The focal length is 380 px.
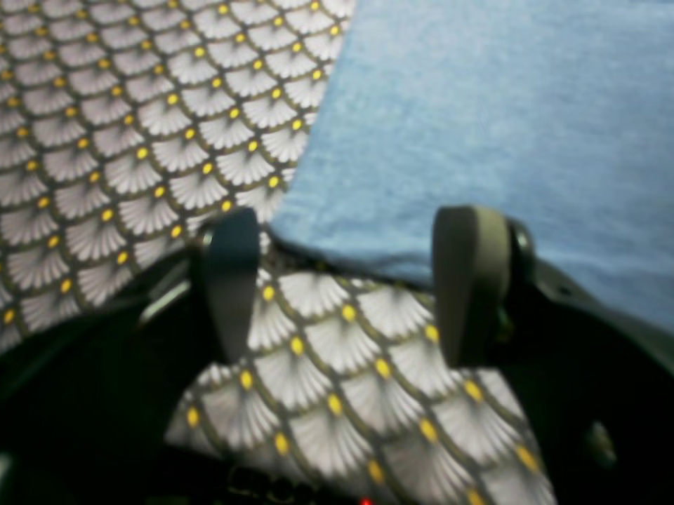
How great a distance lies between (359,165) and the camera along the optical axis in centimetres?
20.9

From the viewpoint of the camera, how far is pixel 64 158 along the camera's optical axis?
222 mm

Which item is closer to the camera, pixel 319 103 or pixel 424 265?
pixel 424 265

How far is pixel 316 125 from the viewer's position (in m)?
0.22

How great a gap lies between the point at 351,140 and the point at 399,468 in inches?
6.46

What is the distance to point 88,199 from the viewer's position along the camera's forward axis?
20.8cm

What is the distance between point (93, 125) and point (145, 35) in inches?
3.00

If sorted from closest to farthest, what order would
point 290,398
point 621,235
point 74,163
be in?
point 290,398
point 621,235
point 74,163

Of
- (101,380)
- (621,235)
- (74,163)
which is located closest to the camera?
(101,380)

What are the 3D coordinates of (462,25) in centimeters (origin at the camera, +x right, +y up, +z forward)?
(8.1, 14.7, 24.4)

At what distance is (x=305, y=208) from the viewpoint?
198 millimetres

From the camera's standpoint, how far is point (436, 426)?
6.14 inches

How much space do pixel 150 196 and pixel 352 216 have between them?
0.11 meters

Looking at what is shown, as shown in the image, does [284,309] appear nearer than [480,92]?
Yes

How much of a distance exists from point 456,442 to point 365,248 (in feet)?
0.30

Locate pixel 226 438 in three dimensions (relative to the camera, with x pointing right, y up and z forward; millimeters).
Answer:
(-46, -77, 158)

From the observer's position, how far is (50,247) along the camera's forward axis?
199 mm

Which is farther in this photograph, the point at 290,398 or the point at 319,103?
the point at 319,103

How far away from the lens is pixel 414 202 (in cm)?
19.8

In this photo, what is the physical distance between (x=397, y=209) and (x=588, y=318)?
0.455 ft

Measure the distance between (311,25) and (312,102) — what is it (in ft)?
0.21

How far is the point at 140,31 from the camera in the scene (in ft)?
0.85

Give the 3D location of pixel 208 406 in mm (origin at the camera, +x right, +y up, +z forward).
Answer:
(-55, -66, 164)
